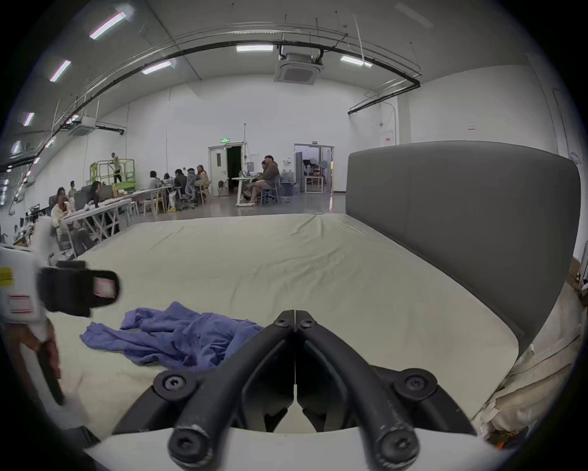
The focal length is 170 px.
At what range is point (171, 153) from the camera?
214.23 inches

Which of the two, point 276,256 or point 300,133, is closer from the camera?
point 276,256

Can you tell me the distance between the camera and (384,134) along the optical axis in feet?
21.181

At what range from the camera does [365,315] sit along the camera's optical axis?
0.380m

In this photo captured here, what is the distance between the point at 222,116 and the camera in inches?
213.74

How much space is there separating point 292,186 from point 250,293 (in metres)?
5.821

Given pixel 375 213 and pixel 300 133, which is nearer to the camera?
pixel 375 213

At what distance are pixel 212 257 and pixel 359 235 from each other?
0.732 metres

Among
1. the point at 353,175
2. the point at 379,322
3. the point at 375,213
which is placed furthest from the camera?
the point at 353,175

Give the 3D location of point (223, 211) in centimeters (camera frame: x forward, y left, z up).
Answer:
(395.4, 169.5, 59.1)

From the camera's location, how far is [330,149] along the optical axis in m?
6.687

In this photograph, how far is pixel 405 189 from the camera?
692 millimetres

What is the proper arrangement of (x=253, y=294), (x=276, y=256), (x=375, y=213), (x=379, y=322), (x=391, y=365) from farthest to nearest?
1. (x=375, y=213)
2. (x=276, y=256)
3. (x=253, y=294)
4. (x=379, y=322)
5. (x=391, y=365)

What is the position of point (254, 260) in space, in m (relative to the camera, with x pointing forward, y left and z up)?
(0.652, 0.150, -0.094)

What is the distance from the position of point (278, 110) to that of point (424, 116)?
596.9 centimetres

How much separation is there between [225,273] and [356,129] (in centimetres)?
819.8

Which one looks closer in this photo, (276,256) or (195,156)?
(276,256)

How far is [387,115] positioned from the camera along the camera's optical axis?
19.351ft

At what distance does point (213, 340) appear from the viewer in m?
0.250

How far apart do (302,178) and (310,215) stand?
238.57 inches

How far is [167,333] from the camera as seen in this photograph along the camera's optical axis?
258 mm

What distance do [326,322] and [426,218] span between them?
23.14 inches

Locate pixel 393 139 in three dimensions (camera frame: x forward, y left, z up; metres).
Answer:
(5.990, -4.272, 4.150)
